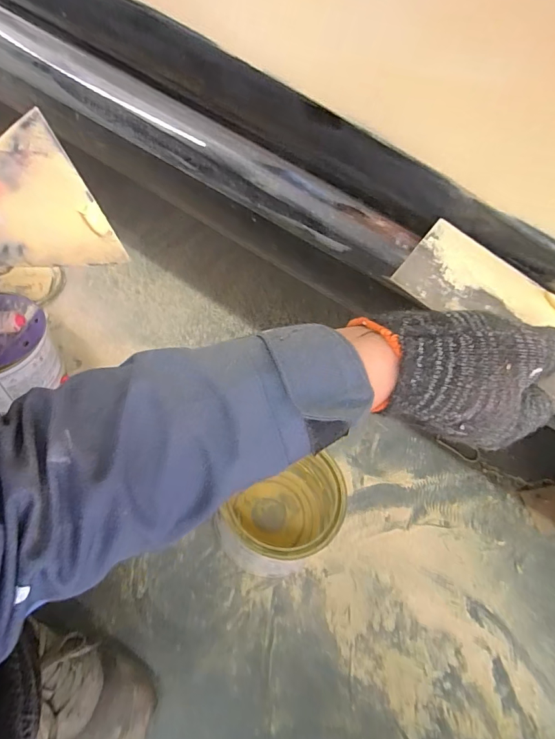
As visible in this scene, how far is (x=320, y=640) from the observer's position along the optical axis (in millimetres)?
559

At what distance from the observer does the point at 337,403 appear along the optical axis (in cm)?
20.3

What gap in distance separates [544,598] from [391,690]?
0.272 m

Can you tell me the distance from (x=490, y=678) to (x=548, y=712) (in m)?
0.073

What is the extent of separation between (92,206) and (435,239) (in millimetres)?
237

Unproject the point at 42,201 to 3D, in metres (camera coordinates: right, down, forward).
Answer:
(-0.163, -0.117, 0.274)

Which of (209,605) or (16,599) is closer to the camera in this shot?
(16,599)

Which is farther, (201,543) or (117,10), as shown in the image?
(201,543)

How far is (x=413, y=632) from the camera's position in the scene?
586 millimetres

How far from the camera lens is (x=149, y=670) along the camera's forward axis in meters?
0.511

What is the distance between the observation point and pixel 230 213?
428mm

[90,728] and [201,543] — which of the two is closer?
[90,728]

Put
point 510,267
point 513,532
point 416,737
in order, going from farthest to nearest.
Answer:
point 513,532
point 416,737
point 510,267

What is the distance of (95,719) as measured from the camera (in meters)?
0.440

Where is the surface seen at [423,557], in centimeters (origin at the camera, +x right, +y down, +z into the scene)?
(21.1, 27.7, 64.0)

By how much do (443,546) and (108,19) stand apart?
0.751 metres

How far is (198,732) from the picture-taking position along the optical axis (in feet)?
1.626

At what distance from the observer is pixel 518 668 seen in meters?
0.585

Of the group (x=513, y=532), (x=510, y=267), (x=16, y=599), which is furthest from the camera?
(x=513, y=532)

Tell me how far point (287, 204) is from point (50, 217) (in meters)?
0.199

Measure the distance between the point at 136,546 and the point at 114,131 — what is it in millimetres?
429

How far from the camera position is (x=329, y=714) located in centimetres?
51.3

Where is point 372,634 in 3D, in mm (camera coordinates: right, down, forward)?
(124, 354, 577)
